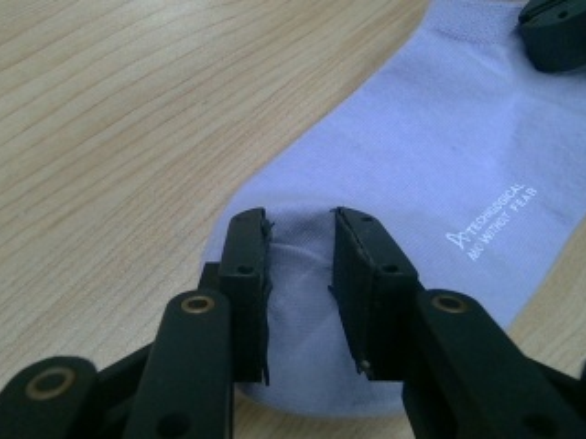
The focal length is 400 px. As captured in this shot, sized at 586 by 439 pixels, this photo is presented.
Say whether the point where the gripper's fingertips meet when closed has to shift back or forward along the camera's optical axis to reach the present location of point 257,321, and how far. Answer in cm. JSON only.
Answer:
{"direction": "back", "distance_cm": 4.0}

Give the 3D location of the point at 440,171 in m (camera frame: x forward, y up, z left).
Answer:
(0.123, 0.015, -0.044)

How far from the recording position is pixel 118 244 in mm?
116

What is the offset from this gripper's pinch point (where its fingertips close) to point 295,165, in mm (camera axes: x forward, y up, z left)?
(5, 24, -1)

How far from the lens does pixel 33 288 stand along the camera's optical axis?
10.7 cm

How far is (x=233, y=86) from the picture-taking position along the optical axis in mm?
145

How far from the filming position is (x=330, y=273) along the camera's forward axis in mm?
100

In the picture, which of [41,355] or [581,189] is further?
[581,189]

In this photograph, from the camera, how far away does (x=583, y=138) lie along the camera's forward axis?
0.134 m

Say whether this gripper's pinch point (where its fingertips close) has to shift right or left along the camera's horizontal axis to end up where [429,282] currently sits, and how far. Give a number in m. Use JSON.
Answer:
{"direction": "right", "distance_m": 0.032}

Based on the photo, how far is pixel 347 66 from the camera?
15.6 cm

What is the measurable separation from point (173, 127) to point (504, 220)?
10.7 cm

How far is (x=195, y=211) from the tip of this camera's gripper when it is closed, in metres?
0.034

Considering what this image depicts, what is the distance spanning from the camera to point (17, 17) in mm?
144

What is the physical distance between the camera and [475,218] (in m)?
0.113

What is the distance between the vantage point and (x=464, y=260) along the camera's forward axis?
10.3 cm

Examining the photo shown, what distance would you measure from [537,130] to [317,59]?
8.0 cm

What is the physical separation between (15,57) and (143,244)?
90 millimetres

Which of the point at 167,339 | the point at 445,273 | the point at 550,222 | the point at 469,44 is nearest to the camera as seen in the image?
the point at 167,339

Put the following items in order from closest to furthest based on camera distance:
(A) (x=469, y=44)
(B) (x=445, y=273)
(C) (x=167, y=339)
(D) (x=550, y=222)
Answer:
(C) (x=167, y=339)
(B) (x=445, y=273)
(D) (x=550, y=222)
(A) (x=469, y=44)

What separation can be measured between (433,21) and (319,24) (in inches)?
1.70

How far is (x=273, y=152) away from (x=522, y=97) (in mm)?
87

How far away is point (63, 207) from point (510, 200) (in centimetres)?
13.4

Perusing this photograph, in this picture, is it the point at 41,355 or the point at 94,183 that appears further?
the point at 94,183

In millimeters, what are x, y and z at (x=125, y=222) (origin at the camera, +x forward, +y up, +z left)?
(119, -1, 52)

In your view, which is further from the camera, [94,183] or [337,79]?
[337,79]

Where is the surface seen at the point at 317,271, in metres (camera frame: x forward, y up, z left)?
(0.099, -0.013, -0.006)
